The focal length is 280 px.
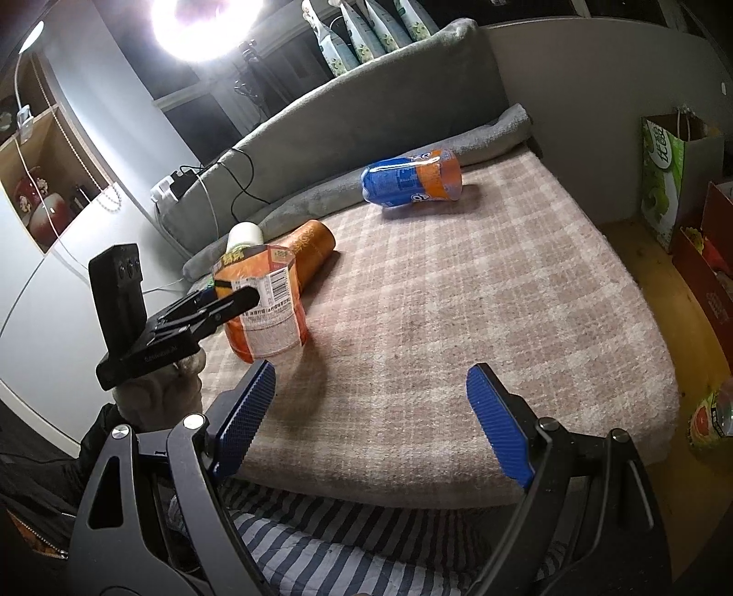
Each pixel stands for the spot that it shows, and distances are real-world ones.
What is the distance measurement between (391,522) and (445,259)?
294 millimetres

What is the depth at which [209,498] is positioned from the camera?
4.2 cm

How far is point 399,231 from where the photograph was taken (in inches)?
13.38

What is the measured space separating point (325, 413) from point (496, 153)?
37.9 centimetres

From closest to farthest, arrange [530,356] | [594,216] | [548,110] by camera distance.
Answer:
[530,356] < [548,110] < [594,216]

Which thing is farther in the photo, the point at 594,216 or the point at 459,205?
the point at 594,216

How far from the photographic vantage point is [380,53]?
0.429m

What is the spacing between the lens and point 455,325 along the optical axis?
8.37 inches

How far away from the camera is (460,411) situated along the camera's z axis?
166mm

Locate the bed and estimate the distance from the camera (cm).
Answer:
(457,297), 22.8 cm

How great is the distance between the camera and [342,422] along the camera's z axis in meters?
0.203

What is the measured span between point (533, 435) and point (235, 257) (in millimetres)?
227

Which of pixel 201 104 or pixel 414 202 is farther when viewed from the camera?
pixel 201 104

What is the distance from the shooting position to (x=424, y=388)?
0.190 m

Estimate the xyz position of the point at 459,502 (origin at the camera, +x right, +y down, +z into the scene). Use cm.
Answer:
(5.9, 13.6, 13.7)

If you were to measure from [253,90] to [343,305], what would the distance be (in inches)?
50.44

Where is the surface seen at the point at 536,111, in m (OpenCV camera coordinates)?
(0.268, -0.286, 0.321)

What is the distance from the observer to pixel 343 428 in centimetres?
19.9
